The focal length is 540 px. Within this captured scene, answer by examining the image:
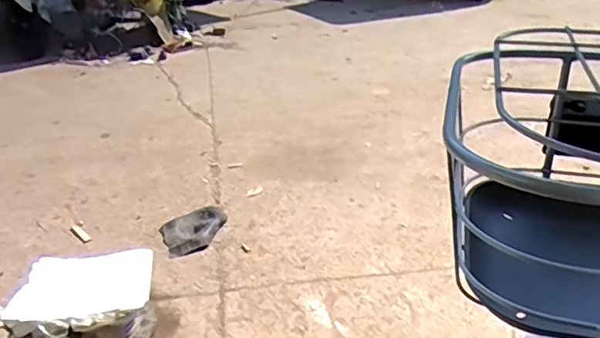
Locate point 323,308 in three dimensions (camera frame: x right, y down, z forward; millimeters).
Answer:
(46, 274, 1059)

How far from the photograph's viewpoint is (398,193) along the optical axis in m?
1.387

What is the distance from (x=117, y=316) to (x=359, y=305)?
45.4 centimetres

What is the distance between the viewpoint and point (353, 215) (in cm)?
133.2

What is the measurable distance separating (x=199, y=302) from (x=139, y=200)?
1.579ft

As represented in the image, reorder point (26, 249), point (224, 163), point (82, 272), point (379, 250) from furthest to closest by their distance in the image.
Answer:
point (224, 163), point (26, 249), point (379, 250), point (82, 272)

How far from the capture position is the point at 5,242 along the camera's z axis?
1376 mm

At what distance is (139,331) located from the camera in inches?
39.85

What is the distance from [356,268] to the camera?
46.32 inches

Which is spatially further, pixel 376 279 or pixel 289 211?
pixel 289 211

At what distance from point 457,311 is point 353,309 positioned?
19.9cm

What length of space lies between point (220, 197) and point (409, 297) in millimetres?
622

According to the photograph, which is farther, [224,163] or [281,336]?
[224,163]

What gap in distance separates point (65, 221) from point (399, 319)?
3.138 feet

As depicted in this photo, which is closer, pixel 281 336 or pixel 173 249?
pixel 281 336

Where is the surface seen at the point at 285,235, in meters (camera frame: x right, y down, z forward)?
(-0.034, 0.158, 1.277)

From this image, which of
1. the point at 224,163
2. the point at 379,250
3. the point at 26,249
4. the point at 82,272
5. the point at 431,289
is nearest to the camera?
the point at 82,272

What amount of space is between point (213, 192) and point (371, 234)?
48.3 centimetres

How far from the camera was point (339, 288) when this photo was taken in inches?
43.79

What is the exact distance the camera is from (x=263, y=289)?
1125mm

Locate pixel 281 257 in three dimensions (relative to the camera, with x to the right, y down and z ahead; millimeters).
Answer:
(-42, 197, 1204)

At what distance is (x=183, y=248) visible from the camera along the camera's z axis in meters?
1.259

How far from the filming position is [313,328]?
3.323 feet
